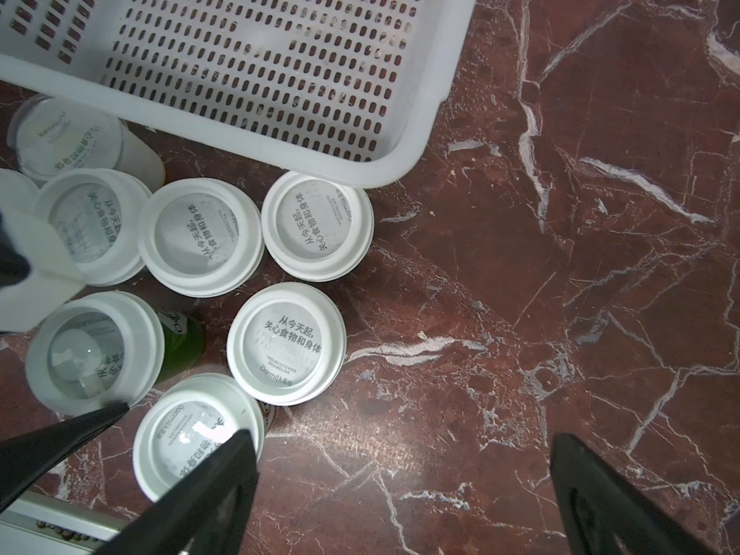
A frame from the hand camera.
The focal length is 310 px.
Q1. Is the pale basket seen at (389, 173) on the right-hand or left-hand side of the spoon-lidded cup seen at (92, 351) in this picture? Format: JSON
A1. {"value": "right"}

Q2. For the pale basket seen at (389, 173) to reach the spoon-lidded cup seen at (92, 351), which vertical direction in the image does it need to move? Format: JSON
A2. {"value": "down"}

